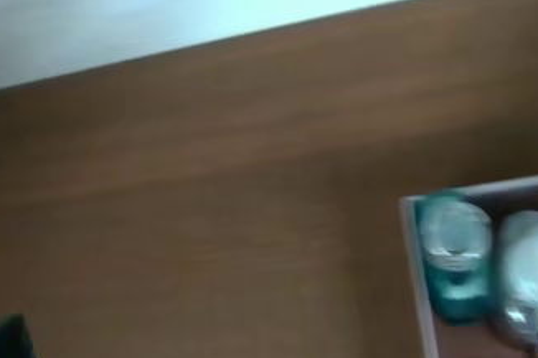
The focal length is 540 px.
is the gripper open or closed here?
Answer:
can't tell, too little of it shows
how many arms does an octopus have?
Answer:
An octopus has eight arms.
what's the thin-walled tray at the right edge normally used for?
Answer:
It's normally used to hold small items together in one place.
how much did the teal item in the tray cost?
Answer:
can't tell from a photo
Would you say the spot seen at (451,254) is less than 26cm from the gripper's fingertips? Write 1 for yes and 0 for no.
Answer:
1
